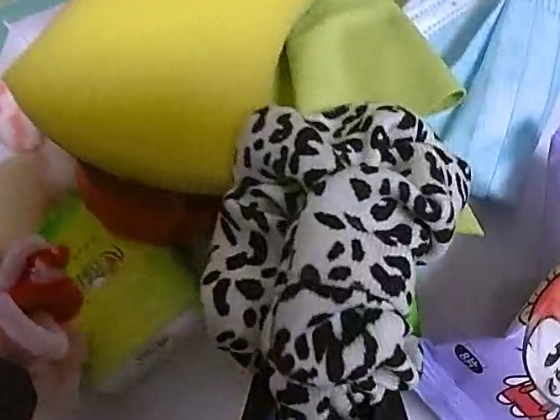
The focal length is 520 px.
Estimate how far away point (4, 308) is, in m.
0.107
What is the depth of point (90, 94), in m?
0.120
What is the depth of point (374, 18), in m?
0.160
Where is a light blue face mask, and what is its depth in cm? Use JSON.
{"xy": [513, 45], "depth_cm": 15.2}
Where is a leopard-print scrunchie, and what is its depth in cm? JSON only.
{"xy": [335, 209], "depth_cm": 10.1}
